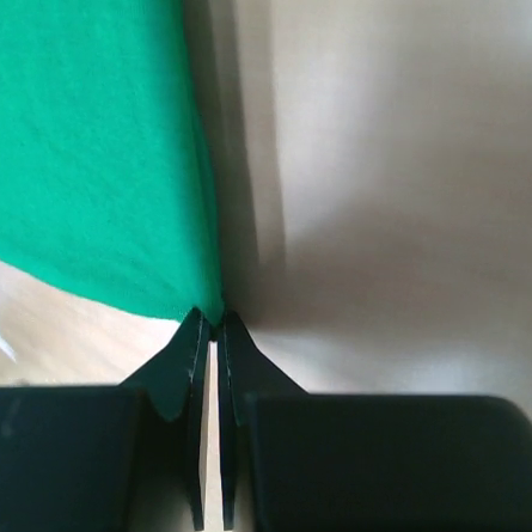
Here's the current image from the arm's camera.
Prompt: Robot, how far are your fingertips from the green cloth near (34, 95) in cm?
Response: Roughly 9.1 centimeters

